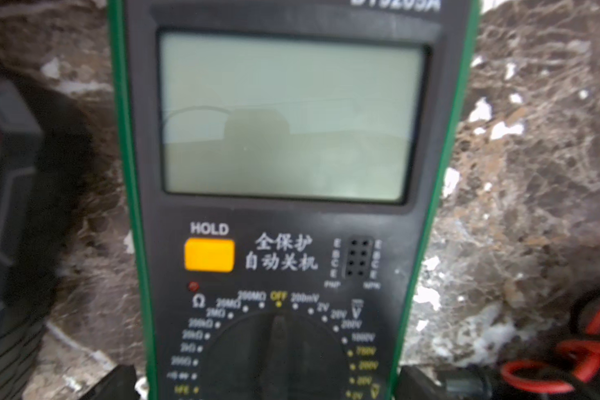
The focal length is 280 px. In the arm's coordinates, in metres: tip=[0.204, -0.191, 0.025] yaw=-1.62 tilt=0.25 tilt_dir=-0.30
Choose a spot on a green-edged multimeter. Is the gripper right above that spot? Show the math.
Green-edged multimeter: at (285, 235)
Spot straight below the gripper: (265, 381)
Gap right in the image ~ 0.003 m
Gap up in the image ~ 0.053 m
Image right, in the arm's axes = (cos(yaw), sin(yaw)) = (cos(-1.62), sin(-1.62)) = (-0.049, -0.999)
Image up, in the arm's axes = (-sin(yaw), cos(yaw)) = (0.999, -0.049)
Move = gap right * image right + gap up * image up = 0.003 * (-0.049, -0.999) + 0.053 * (0.999, -0.049) = (0.053, -0.006) m
Goal = tip + move = (0.204, -0.191) + (0.053, -0.006) = (0.257, -0.197) m
Distance to move = sqrt(0.053**2 + (-0.006)**2) = 0.053 m
Lined up (within 0.02 m)? 0.053 >= 0.02, so no
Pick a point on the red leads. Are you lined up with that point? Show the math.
Red leads: at (587, 369)
Spot straight below the gripper: (265, 381)
Gap right in the image ~ 0.099 m
Gap up in the image ~ 0.011 m
Image right, in the arm's axes = (cos(yaw), sin(yaw)) = (cos(-1.62), sin(-1.62)) = (-0.049, -0.999)
Image up, in the arm's axes = (-sin(yaw), cos(yaw)) = (0.999, -0.049)
Move = gap right * image right + gap up * image up = 0.099 * (-0.049, -0.999) + 0.011 * (0.999, -0.049) = (0.006, -0.099) m
Goal = tip + move = (0.204, -0.191) + (0.006, -0.099) = (0.210, -0.290) m
Distance to move = sqrt(0.006**2 + (-0.099)**2) = 0.099 m
Lined up (within 0.02 m)? 0.099 >= 0.02, so no
